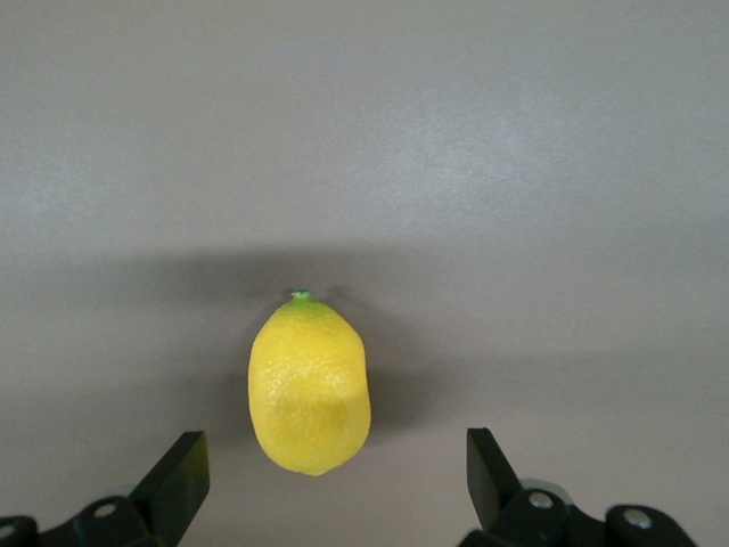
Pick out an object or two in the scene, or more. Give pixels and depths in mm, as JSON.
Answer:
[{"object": "lemon", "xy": [309, 385], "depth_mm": 204}]

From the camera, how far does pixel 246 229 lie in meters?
0.24

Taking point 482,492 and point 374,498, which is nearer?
point 482,492

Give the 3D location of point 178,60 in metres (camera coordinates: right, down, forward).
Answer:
(-0.100, -0.113, 0.231)

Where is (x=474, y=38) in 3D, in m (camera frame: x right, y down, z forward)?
(0.056, -0.123, 0.227)

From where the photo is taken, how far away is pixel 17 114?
237 millimetres

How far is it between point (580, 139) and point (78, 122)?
27.0 cm

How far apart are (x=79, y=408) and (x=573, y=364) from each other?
0.29 m

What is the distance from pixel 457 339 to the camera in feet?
0.82

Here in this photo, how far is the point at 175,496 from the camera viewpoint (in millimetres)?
124

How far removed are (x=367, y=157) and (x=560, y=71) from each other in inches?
4.35

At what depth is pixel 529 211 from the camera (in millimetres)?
239

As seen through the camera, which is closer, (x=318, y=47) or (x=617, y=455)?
(x=318, y=47)

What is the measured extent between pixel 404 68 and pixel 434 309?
130 mm

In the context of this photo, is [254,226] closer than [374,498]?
Yes

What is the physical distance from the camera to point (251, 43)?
229 millimetres

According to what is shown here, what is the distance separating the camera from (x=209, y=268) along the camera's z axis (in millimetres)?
247

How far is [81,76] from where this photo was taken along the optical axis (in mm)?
233
